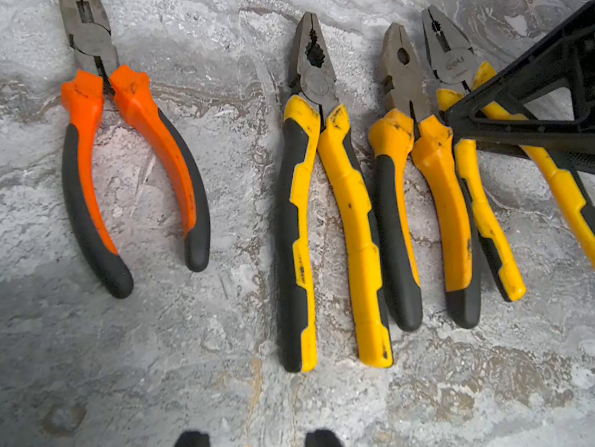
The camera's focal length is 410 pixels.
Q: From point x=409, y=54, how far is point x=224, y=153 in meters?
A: 0.128
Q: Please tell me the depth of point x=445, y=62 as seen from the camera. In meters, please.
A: 0.268
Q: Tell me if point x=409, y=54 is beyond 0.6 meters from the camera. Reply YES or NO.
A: NO
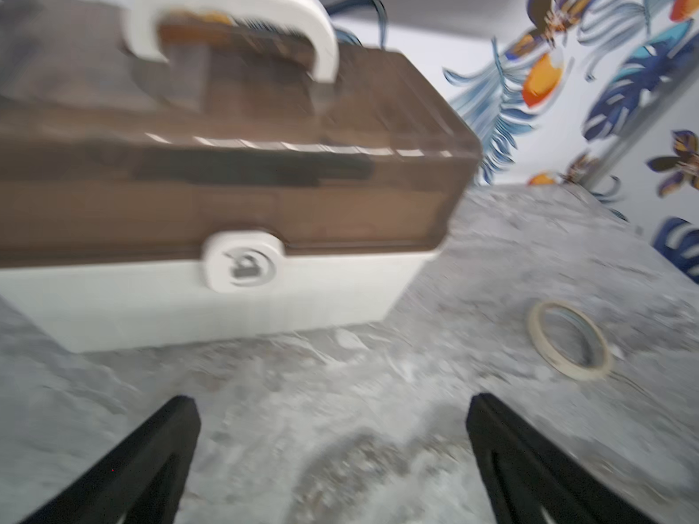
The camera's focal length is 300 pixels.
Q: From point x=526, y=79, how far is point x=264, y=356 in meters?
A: 0.549
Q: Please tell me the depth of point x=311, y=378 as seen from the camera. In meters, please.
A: 0.293
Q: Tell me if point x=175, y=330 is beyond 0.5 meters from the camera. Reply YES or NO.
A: NO
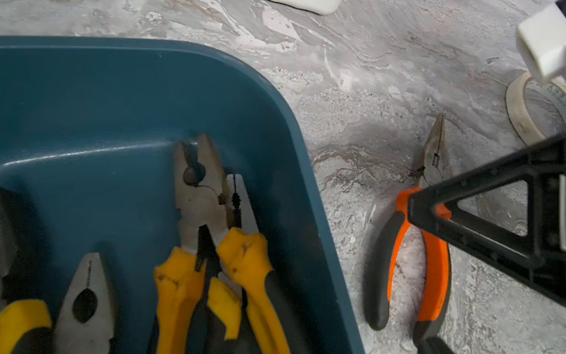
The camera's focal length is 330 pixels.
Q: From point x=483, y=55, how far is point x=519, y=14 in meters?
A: 0.123
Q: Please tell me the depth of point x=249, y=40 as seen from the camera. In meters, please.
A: 0.249
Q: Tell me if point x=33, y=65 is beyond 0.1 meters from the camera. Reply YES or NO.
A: YES
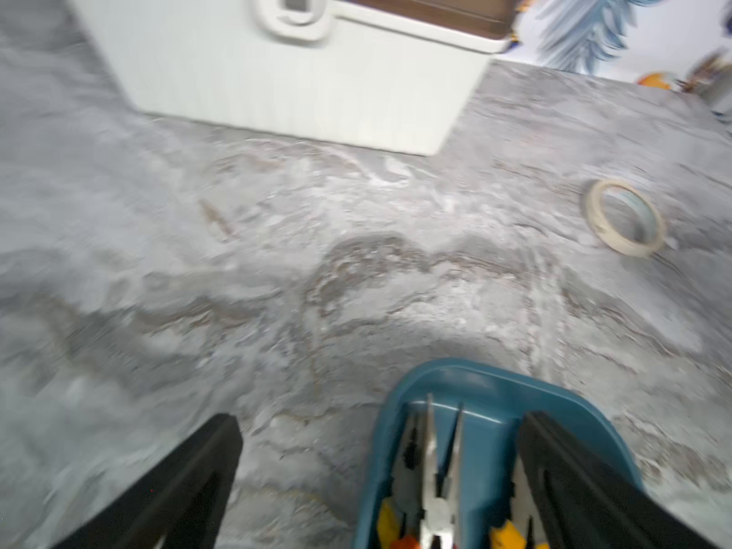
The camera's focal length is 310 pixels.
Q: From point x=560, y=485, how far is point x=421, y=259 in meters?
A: 0.223
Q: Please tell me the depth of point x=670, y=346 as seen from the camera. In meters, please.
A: 0.298
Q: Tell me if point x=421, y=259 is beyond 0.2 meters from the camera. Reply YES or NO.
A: YES
